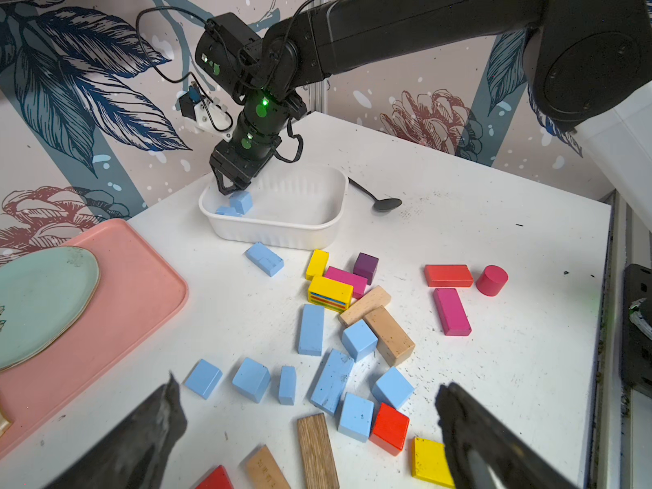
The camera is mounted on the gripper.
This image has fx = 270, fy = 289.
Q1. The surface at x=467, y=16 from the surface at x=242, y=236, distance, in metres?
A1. 0.38

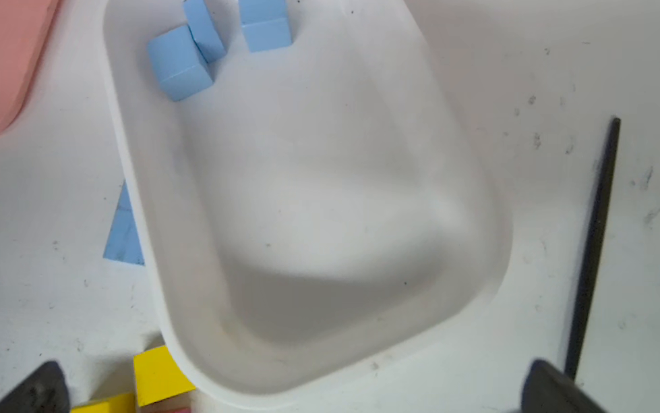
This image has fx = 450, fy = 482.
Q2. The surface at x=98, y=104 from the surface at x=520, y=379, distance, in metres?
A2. 0.30

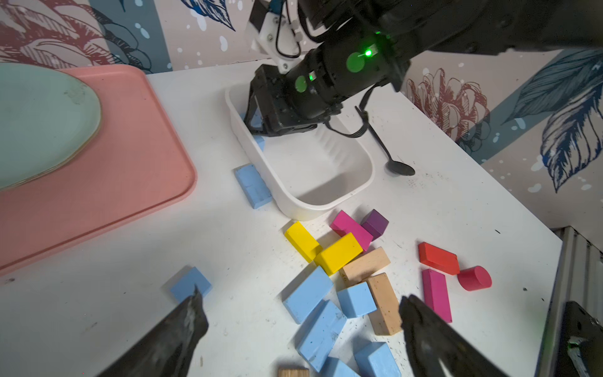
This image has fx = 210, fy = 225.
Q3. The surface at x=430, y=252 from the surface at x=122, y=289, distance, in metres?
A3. 0.40

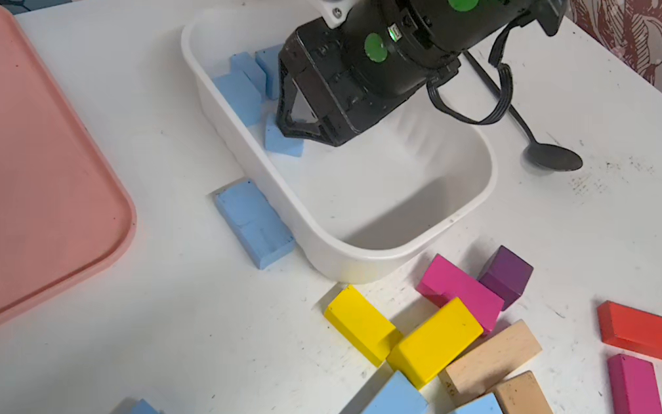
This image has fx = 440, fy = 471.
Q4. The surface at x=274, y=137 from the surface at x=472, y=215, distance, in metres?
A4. 0.18

